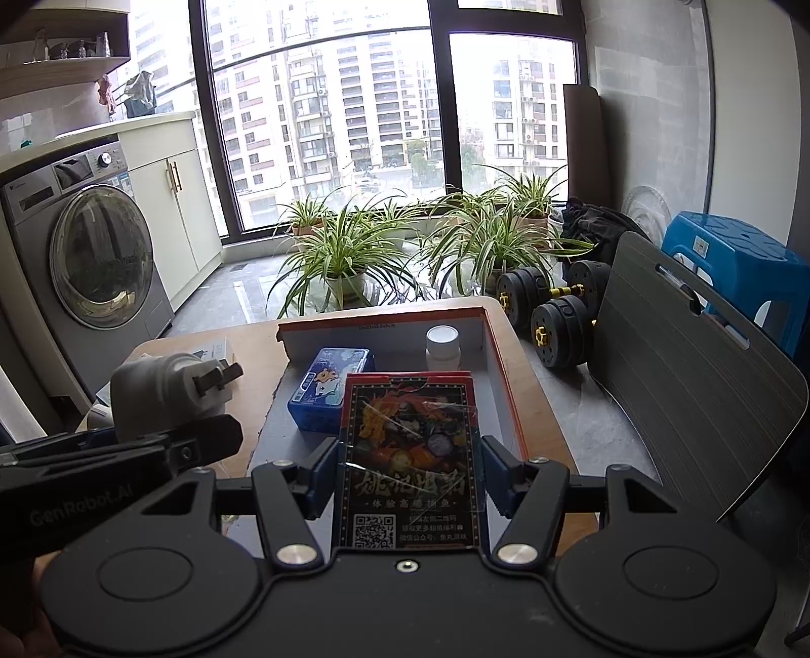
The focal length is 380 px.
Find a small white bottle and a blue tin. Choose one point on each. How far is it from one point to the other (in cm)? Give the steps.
Small white bottle: at (442, 346), depth ≈ 32.9 cm
Blue tin: at (329, 390), depth ≈ 32.5 cm
Offset in the image plane ≈ 10.5 cm
Depth offset = 32.9 − 32.5 = 0.4 cm
Distance = √(offset in the image plane² + depth offset²) = √(10.5² + 0.4²) = 10.5 cm
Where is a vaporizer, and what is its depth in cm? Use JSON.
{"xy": [162, 395], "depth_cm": 12.9}
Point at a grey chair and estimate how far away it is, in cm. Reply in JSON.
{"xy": [699, 364], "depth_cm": 51.2}
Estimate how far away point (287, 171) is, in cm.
170.7
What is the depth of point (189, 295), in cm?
153.2
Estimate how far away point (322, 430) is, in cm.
32.4
